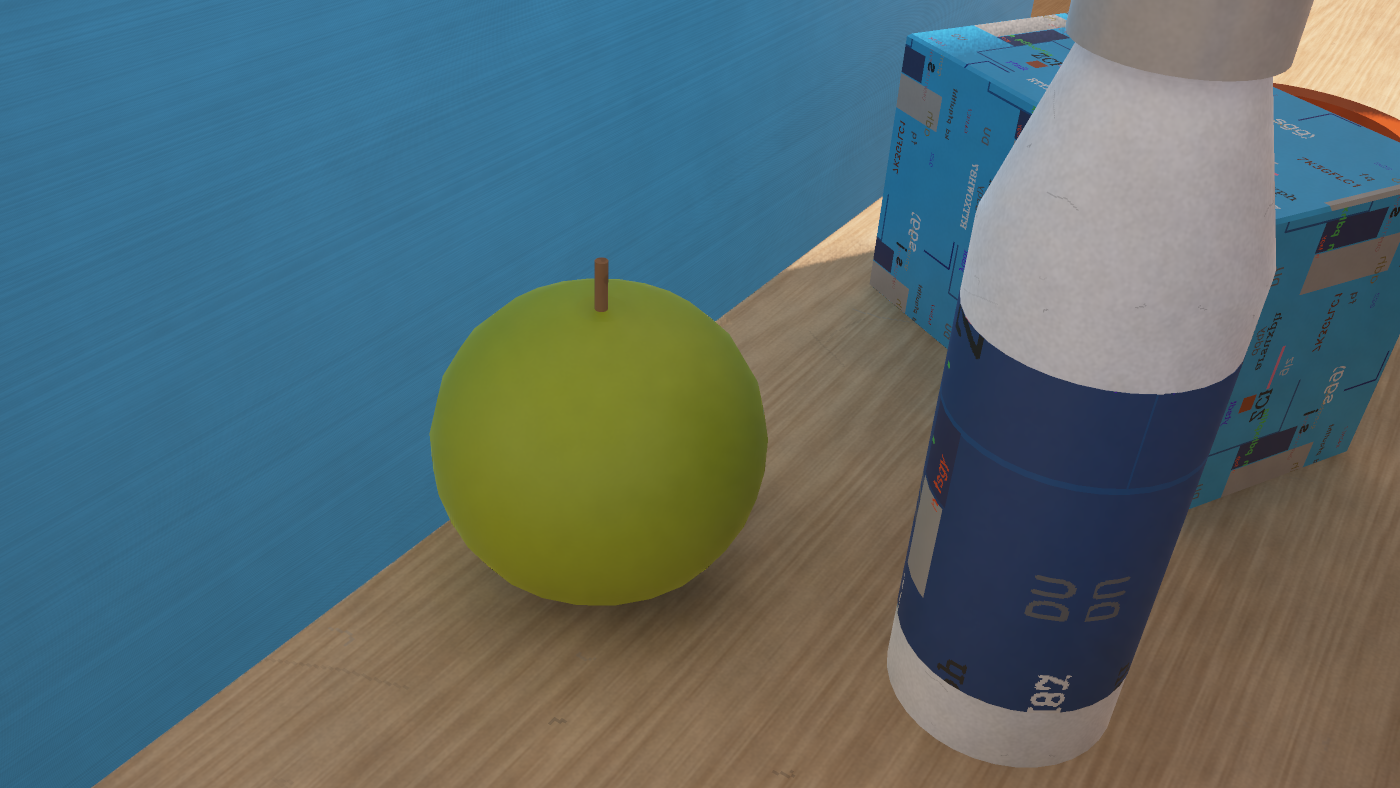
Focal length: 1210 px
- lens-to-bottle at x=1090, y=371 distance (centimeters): 17.3
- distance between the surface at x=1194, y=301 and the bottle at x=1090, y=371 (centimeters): 1.7
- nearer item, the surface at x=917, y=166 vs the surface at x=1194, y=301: surface at x=1194, y=301
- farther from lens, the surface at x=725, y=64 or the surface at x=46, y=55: surface at x=725, y=64
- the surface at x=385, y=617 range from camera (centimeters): 24.4
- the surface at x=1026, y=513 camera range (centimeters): 19.0
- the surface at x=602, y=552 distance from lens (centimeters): 21.7
